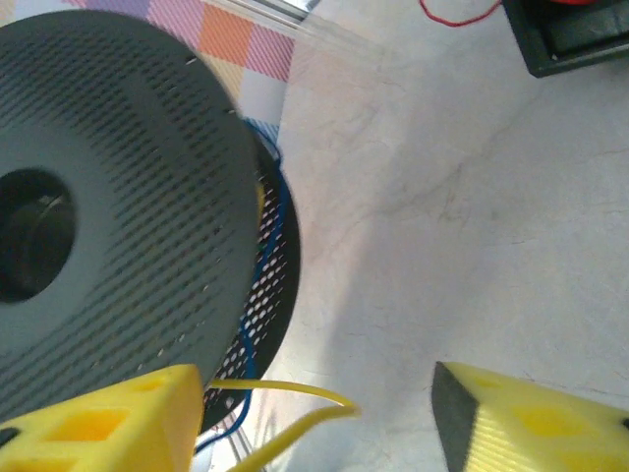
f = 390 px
Work out whether the surface at (582, 73) or the spool at (119, 217) is the more distant one. -> surface at (582, 73)
i need the depth for the surface at (590, 163)
I need it in millimetres. -> 207
Please report the distance between the lens and the surface at (204, 18). I need it in millimetres. -> 684
From the camera, how far is the surface at (350, 172) in millimetres? -> 441
Let me know the depth of the surface at (580, 29). I need it in millimetres. -> 184
Determine whether the surface at (409, 277) or the surface at (20, 425) is closer to the camera. -> surface at (20, 425)
